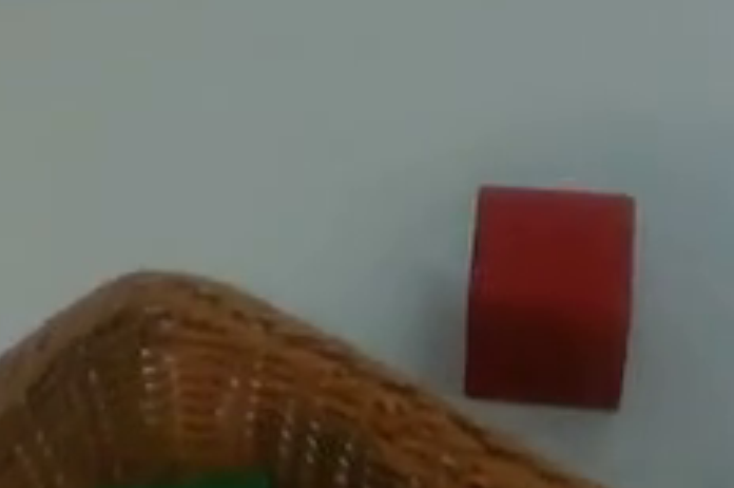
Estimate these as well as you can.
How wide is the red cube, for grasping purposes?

4.8 centimeters wide.

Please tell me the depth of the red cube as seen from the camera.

The depth is 59.2 centimeters.

